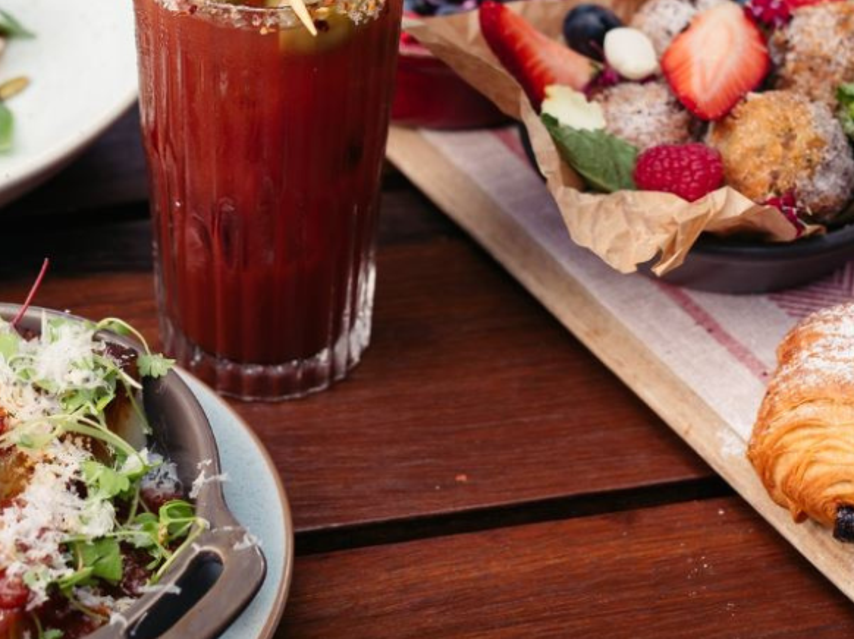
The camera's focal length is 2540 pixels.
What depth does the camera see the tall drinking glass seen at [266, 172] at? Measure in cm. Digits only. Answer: 85.9
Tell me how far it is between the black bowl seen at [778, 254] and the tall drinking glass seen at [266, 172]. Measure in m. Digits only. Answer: 0.189
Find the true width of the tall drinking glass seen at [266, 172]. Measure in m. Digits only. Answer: 0.078
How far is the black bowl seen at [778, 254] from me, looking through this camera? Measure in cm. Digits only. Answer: 90.7
